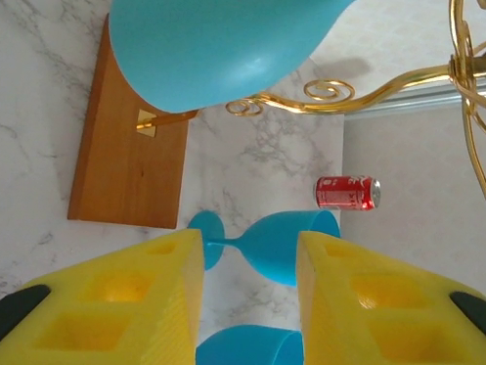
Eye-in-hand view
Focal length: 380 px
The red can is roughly 0.06 meters across.
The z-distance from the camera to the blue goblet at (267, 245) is 0.40 meters.
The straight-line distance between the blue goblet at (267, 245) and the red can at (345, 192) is 0.35 meters.
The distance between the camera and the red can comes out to 0.71 meters.
